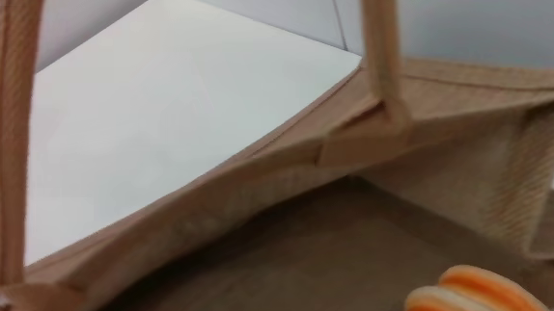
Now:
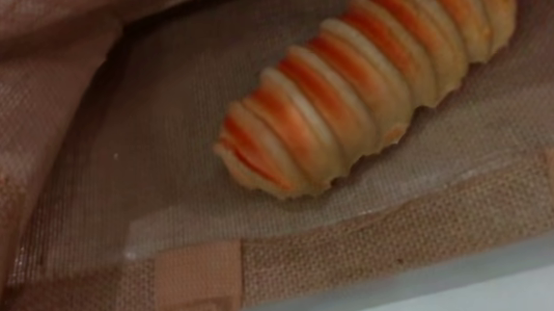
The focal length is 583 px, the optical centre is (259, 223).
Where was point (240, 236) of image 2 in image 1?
out of view
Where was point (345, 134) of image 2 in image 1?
out of view
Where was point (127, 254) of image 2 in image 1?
out of view
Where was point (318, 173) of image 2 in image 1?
out of view
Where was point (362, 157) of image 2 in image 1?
out of view
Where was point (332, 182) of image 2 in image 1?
out of view
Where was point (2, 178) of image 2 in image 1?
out of view
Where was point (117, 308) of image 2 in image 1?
out of view
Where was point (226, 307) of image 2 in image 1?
out of view
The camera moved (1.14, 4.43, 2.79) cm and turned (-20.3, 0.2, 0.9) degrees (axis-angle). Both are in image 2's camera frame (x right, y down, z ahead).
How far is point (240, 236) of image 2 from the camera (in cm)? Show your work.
Same point in image 1: out of view, so can't triangulate
Depth ≈ 26.0 cm
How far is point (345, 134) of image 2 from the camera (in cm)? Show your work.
Same point in image 1: out of view, so can't triangulate
Depth ≈ 24.2 cm
